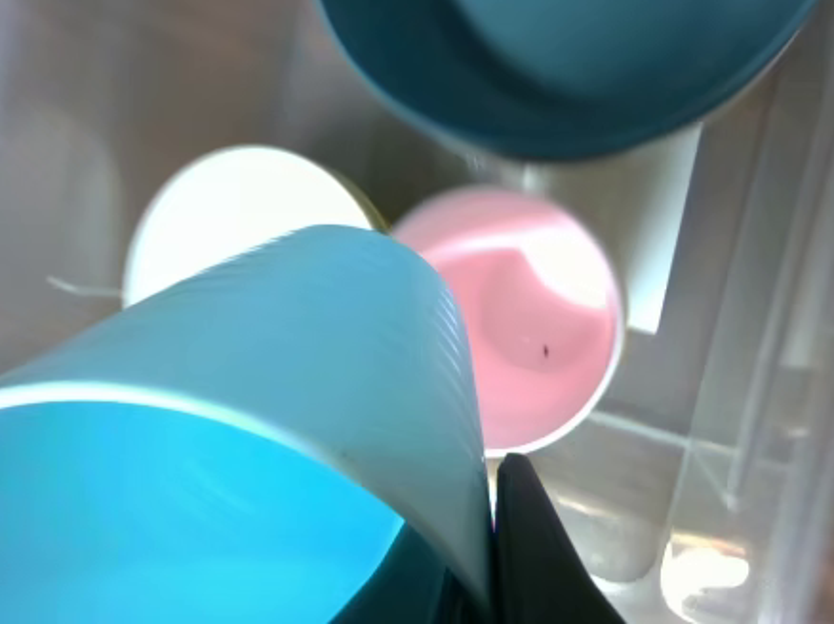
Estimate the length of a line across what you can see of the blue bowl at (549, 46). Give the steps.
True size: about 13.4 cm
Opposite edges: (345, 49), (779, 49)
Size in the image = 779 - 345 = 434 px
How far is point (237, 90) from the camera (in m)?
0.328
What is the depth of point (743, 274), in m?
0.253
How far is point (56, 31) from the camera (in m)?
0.368
